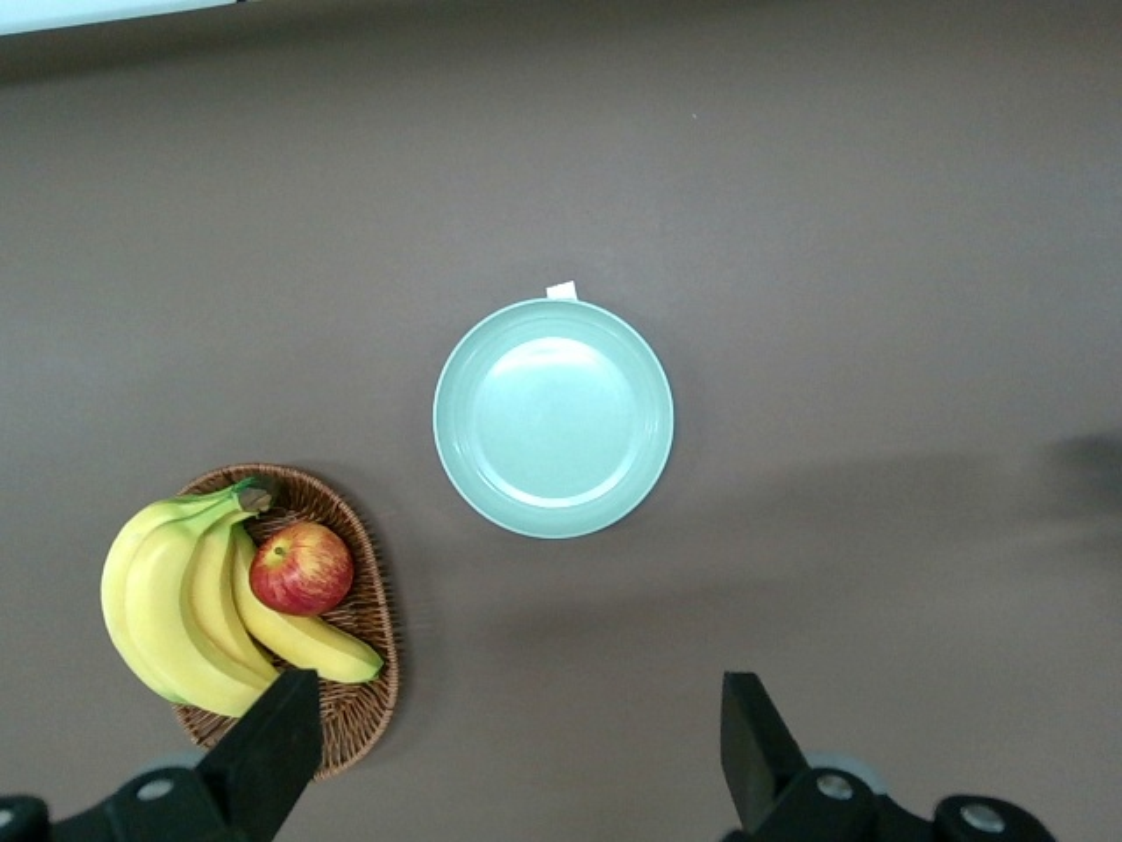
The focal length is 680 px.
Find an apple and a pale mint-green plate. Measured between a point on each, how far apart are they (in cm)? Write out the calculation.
Apple: at (302, 570), depth ≈ 53.0 cm
Pale mint-green plate: at (551, 407), depth ≈ 57.6 cm
Difference in the image plane ≈ 23.3 cm
Depth difference = 57.6 - 53.0 = 4.6 cm
Distance = √(difference in the image plane² + depth difference²) = √(23.3² + 4.6²) = 23.7 cm
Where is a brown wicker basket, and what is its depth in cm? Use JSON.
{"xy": [356, 711], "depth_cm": 59.2}
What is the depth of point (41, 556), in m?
0.61
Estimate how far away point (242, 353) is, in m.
0.59
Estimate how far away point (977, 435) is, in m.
0.57
